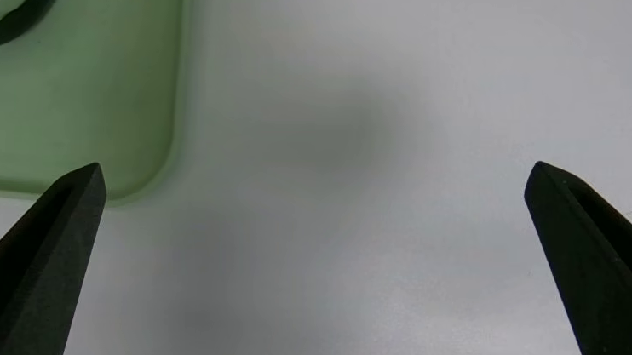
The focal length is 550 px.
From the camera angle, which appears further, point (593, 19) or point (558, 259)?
point (593, 19)

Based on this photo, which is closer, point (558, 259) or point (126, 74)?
point (558, 259)

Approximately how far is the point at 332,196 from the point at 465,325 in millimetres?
80

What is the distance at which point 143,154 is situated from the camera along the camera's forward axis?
0.804 feet

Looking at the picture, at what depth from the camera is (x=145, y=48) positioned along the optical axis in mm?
245

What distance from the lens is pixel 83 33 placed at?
246 millimetres

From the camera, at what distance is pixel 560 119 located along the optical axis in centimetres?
24.0

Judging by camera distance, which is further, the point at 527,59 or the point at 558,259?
the point at 527,59

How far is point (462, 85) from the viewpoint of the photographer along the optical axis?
24.1 centimetres

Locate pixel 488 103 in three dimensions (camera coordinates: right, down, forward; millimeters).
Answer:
(72, -31, 241)

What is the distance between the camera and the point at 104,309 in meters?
0.249

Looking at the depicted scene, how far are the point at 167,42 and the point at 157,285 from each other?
11.0cm

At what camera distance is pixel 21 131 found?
0.812 ft

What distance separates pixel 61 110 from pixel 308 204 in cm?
12.2

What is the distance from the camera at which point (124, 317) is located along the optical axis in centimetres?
24.8

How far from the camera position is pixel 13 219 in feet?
0.821

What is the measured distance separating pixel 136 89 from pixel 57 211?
15.9 centimetres

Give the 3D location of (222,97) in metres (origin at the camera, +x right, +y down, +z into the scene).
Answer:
(-0.042, -0.035, 0.246)

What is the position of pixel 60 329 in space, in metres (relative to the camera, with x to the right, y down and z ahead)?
(-0.043, 0.026, 0.089)

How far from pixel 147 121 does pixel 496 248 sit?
162 mm

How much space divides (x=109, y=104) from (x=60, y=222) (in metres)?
0.167
